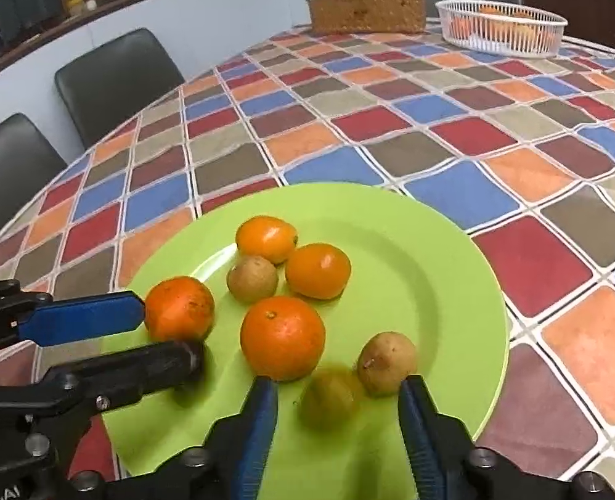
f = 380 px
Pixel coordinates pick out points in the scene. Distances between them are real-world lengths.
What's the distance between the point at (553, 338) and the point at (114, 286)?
29.2 cm
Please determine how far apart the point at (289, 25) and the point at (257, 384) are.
203.6 cm
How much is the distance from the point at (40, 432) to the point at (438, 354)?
16.0 cm
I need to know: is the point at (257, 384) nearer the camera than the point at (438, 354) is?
Yes
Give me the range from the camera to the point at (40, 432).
7.5 cm
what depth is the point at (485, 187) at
26.6 cm
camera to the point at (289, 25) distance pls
174.4 cm
